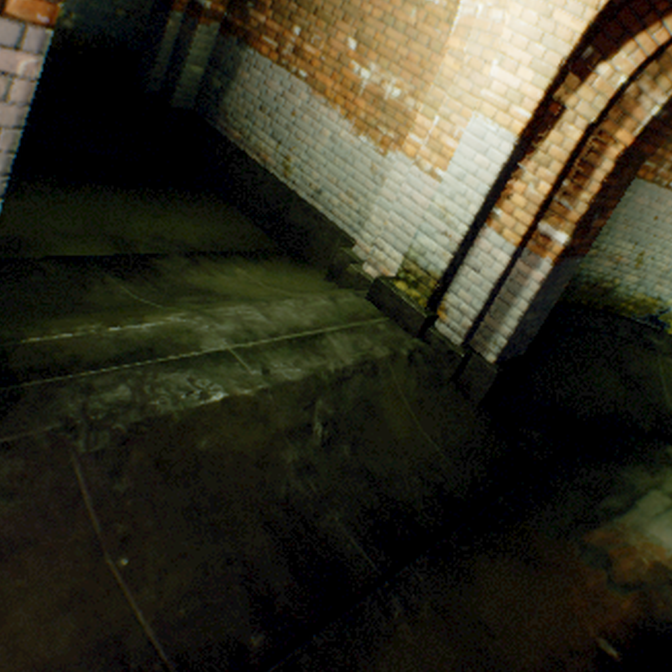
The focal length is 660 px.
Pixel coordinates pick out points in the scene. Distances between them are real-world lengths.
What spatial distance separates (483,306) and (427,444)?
126 centimetres

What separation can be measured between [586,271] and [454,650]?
16.0ft

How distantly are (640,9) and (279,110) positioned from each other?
4.04 metres

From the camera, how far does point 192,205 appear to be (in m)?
7.29

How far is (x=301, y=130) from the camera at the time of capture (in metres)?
7.03

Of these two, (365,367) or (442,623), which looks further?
(365,367)

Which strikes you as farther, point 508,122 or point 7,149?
point 508,122

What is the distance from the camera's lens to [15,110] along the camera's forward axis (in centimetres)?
234

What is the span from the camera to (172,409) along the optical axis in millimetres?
3755

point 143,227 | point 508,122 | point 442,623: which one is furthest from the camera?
point 143,227

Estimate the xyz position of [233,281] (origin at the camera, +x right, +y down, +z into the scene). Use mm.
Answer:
(-852, -502, 5864)

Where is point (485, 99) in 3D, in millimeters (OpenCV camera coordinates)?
(1189, -1880, 4972)

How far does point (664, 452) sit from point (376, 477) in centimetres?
416

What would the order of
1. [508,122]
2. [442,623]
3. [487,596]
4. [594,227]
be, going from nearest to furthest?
[442,623]
[487,596]
[508,122]
[594,227]

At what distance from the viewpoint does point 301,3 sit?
22.3 feet

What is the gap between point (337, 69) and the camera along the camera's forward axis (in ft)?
21.7

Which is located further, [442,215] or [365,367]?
[442,215]

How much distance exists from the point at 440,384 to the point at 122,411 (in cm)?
276

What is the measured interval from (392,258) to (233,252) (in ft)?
5.15

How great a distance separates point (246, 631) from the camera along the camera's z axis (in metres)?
3.25

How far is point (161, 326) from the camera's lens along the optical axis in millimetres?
4347

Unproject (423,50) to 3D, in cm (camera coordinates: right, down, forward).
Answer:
(83, -269, 593)

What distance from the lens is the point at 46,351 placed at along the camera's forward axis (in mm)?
3755
